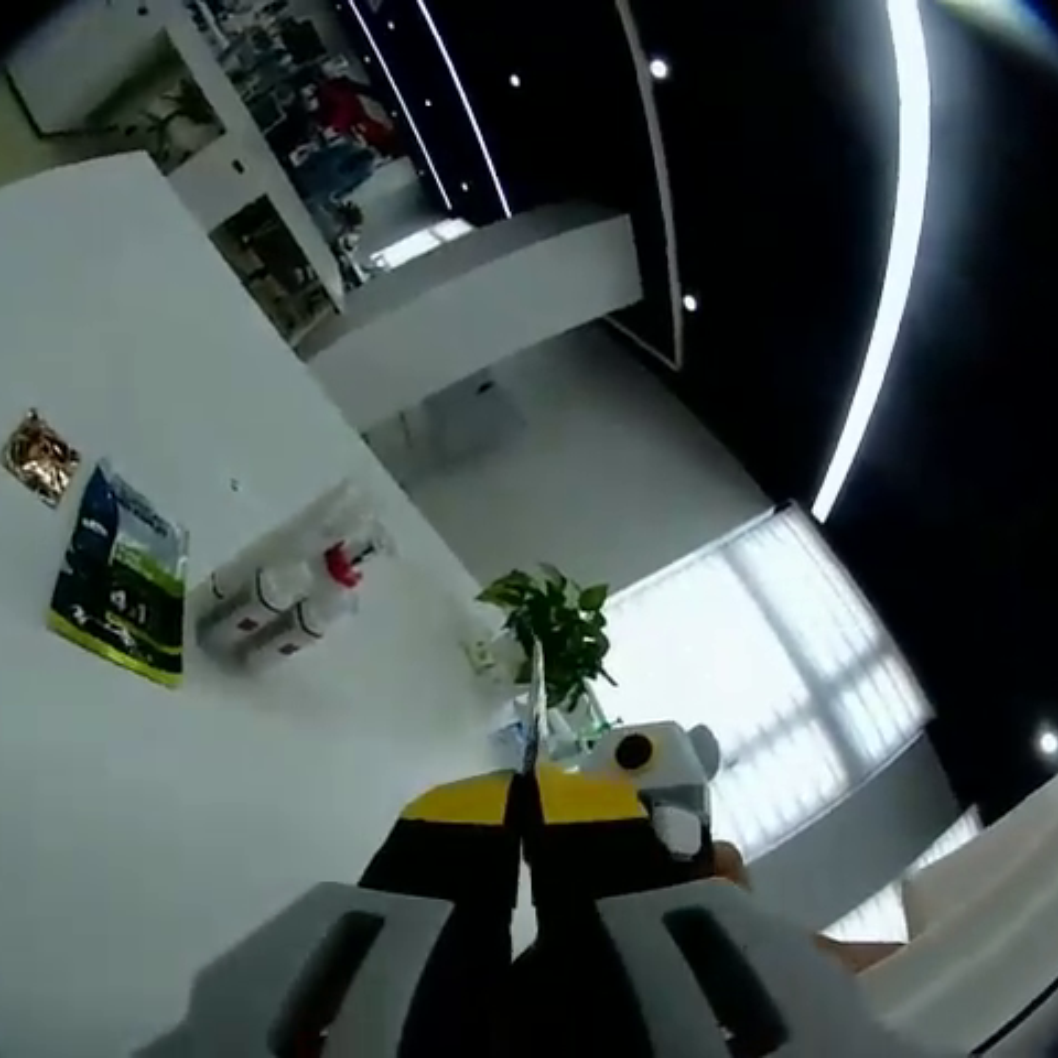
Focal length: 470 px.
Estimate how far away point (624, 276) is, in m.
2.564
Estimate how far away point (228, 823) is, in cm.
23.1
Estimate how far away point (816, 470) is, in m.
2.457
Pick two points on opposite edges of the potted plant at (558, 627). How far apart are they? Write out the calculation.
Real size: about 32.7 cm
Edges: (535, 576), (586, 688)
Size in the image = sqrt((586 - 535)^2 + (688 - 576)^2) = 123 px
